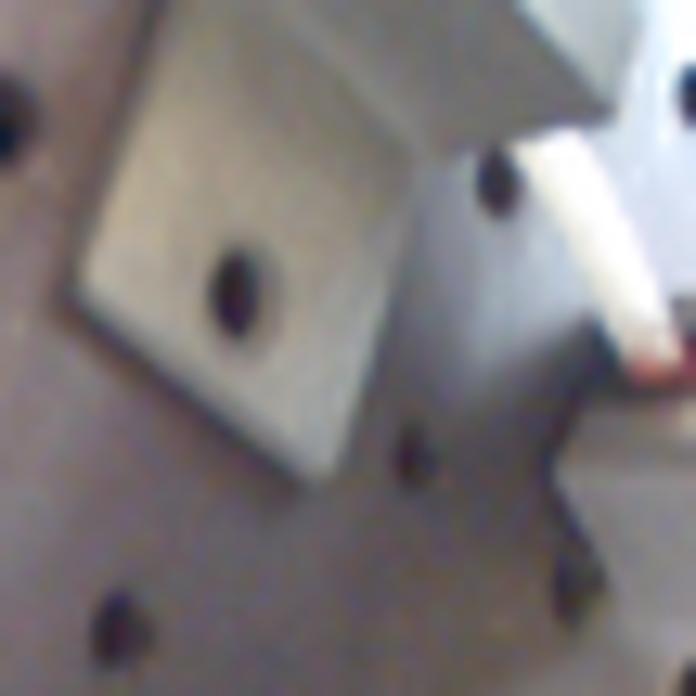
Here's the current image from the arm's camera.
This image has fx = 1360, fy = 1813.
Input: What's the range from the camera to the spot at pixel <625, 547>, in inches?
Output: Close to 5.4in.
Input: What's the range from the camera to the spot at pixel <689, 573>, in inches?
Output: Close to 5.0in.
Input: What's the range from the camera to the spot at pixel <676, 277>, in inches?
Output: Close to 6.3in.
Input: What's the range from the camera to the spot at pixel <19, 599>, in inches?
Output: Close to 4.3in.
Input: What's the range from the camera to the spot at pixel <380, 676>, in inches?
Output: Close to 5.2in.
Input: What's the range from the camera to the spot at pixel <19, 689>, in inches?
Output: Close to 4.3in.
